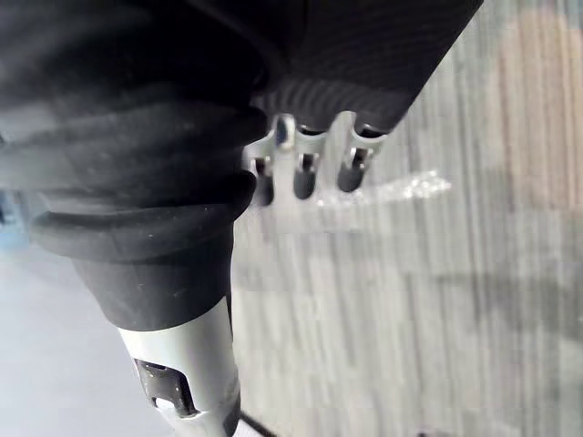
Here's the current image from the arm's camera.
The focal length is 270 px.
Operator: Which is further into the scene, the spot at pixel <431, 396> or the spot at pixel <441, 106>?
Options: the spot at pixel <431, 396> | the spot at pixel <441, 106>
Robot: the spot at pixel <431, 396>
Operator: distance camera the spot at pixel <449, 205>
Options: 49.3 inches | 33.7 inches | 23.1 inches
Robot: 23.1 inches
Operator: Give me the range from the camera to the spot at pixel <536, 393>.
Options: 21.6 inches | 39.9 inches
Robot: 21.6 inches
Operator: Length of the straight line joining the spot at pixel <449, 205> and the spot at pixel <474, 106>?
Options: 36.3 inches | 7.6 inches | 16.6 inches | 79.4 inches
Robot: 7.6 inches
